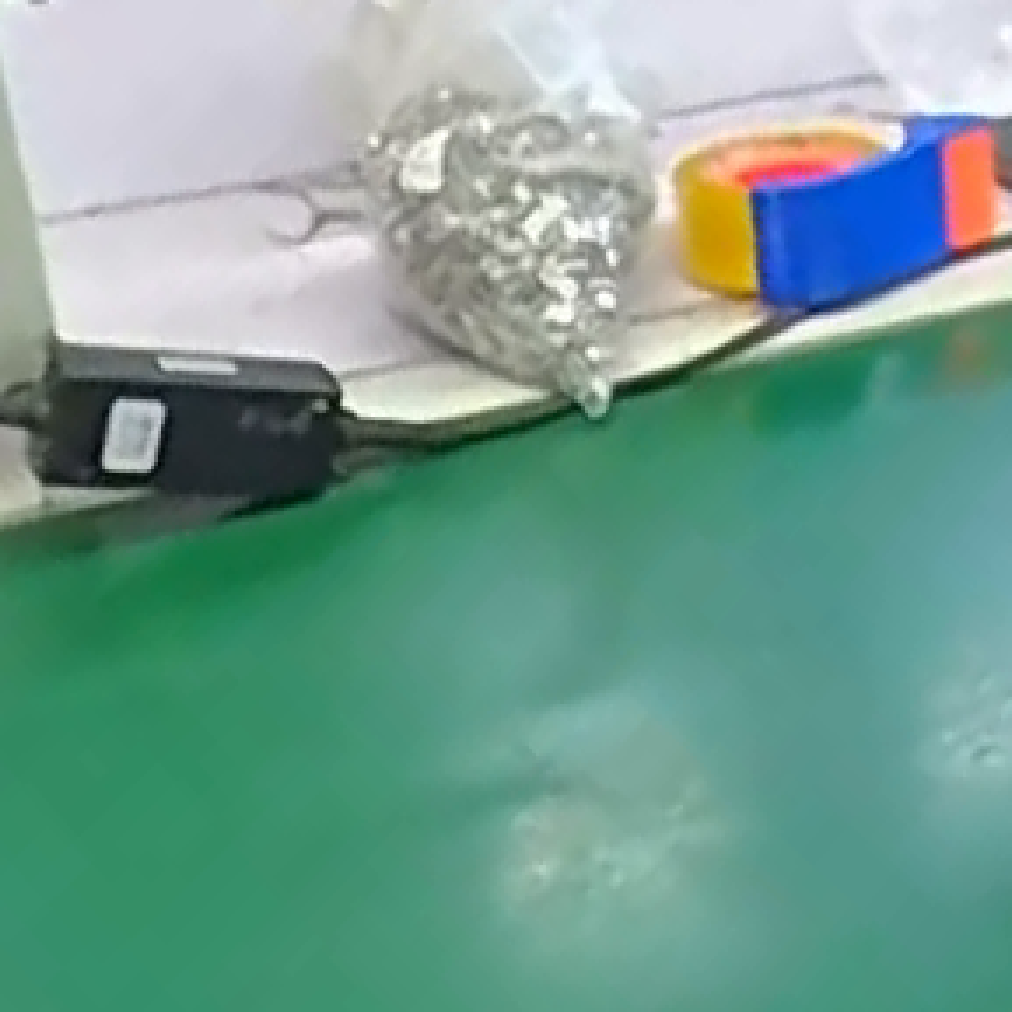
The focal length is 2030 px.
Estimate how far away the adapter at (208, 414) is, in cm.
79.9
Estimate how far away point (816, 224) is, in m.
0.950
